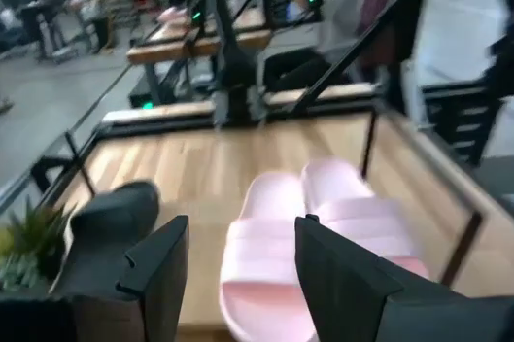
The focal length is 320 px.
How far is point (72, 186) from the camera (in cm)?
65.1
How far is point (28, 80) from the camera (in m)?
4.997
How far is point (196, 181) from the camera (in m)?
0.607
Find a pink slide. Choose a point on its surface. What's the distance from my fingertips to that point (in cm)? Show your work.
Where the fingertips would meet: pixel (247, 232), depth ≈ 11.0 cm
Pink slide: pixel (363, 217), depth ≈ 32.5 cm
Forward = object depth - fingertip depth = 32.5 - 11.0 = 21.5 cm
Right of the fingertips ≈ 14.1 cm
Down from the fingertips ≈ 2.2 cm
Total distance = √(forward² + right² + down²) = √(21.5² + 14.1² + 2.2²) = 25.8 cm
